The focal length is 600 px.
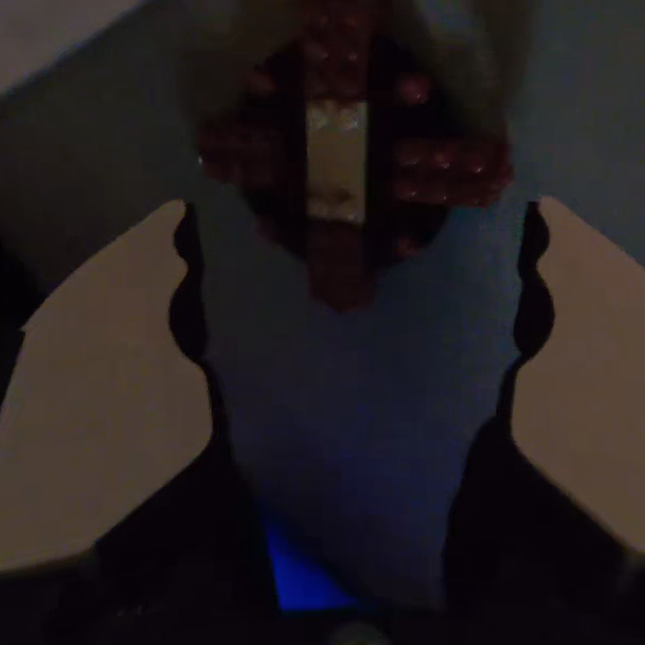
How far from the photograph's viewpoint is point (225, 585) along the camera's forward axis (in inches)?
2.46

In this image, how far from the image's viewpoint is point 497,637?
0.05 meters

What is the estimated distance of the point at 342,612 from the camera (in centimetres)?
5.7

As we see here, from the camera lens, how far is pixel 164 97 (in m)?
0.18

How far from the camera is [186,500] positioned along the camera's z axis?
0.07m

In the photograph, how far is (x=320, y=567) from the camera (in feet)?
0.76

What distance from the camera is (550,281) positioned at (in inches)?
3.78

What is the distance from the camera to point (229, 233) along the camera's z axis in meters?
0.19

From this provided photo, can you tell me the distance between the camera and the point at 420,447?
19.6 centimetres

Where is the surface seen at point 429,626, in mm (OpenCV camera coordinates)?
(10, 26, 55)

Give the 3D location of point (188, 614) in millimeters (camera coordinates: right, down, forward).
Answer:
(-12, 26, 60)
